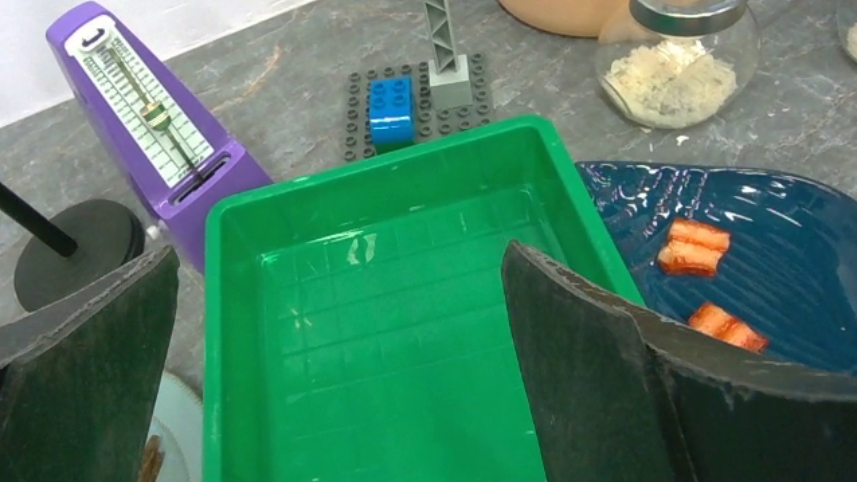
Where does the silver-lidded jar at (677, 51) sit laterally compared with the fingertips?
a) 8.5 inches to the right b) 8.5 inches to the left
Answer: a
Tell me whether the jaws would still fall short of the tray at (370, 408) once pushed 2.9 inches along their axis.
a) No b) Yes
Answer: a
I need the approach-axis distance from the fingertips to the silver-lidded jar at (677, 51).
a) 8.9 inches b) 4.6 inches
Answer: a
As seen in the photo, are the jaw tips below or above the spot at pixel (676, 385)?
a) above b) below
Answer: a
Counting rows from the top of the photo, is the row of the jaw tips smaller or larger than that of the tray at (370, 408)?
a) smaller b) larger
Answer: a
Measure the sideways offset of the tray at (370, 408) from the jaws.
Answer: 0.6 inches to the right
